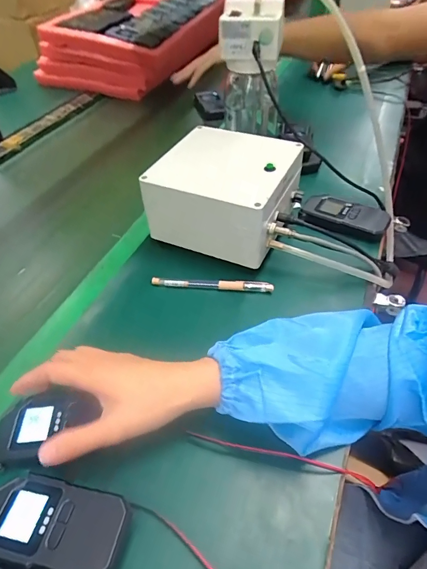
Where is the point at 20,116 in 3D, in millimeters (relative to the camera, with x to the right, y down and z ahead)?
(-457, -397, 883)

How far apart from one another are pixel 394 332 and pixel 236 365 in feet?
0.470

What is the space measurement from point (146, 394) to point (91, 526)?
0.100m

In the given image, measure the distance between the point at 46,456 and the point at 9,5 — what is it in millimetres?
1241

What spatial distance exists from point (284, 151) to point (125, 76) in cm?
57.3

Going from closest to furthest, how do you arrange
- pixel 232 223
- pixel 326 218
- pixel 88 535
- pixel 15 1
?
pixel 88 535 < pixel 232 223 < pixel 326 218 < pixel 15 1

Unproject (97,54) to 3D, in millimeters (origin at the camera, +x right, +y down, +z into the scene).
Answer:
(-263, -521, 845)

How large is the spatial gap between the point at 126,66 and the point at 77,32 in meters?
0.131

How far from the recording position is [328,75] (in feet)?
2.823

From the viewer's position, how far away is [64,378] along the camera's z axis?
0.315m

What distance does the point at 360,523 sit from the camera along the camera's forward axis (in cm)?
44.4

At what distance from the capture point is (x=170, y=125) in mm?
865

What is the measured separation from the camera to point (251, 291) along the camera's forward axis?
1.491 feet

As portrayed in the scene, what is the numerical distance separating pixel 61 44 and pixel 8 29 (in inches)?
14.65

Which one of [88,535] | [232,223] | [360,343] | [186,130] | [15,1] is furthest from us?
[15,1]

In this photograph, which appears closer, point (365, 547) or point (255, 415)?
point (255, 415)

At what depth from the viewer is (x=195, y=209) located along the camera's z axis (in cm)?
42.3

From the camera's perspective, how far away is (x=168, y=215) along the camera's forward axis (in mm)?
454

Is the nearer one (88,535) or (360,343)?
(88,535)

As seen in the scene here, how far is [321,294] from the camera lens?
1.527 feet

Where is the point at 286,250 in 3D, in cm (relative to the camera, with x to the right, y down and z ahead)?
(9.0, -4.2, 45.9)

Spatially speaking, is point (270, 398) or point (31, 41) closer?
point (270, 398)

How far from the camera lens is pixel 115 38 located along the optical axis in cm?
81.5
